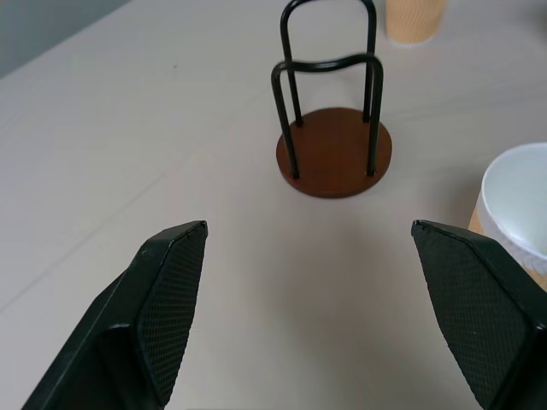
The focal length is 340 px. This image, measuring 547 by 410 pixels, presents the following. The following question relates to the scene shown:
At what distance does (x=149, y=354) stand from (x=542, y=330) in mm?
70

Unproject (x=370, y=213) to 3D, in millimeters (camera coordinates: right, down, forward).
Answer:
(78, 6, 271)

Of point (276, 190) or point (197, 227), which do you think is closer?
point (197, 227)

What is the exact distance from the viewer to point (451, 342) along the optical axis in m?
0.081

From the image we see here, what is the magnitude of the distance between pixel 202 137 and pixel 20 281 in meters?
0.224

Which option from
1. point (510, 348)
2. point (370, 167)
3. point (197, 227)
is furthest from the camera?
point (370, 167)

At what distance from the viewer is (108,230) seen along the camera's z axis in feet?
1.054

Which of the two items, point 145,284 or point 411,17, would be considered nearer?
point 145,284

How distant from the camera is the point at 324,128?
0.324 meters

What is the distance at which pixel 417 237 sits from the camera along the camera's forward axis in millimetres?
103

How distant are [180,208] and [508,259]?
0.280 metres

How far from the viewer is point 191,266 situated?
0.088 m

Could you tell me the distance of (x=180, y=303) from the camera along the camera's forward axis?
7.8 centimetres

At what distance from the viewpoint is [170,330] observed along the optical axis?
72 millimetres

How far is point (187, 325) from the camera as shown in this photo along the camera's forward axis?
0.083m

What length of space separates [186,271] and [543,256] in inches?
6.47

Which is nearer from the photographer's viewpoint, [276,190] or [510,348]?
[510,348]

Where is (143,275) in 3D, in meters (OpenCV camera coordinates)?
(-0.026, 0.014, 0.067)

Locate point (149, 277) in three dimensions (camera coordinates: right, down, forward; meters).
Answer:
(-0.025, 0.014, 0.067)

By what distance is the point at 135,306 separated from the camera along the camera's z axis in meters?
0.061

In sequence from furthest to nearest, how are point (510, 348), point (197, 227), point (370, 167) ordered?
point (370, 167), point (197, 227), point (510, 348)

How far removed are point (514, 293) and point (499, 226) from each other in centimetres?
13.0

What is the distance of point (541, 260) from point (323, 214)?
0.495ft
